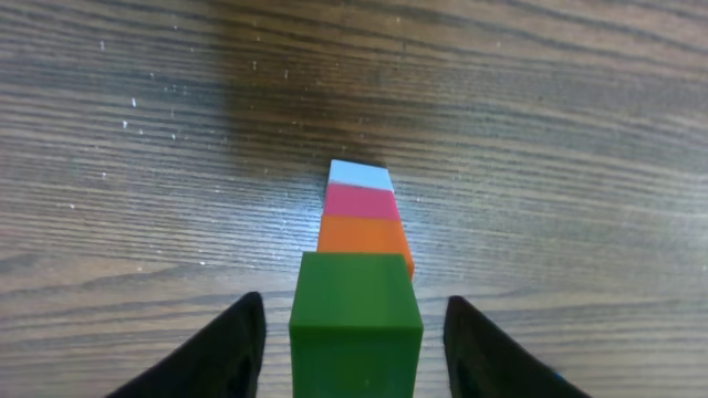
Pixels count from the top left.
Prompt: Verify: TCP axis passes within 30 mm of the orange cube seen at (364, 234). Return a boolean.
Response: true

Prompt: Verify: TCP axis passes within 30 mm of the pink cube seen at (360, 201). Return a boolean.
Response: true

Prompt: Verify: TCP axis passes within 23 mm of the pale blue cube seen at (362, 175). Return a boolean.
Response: true

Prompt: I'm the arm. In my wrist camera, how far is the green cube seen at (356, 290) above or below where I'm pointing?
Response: up by 21 mm

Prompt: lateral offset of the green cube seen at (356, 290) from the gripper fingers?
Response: right by 1 mm

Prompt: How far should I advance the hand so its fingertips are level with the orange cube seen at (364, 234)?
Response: approximately 16 mm

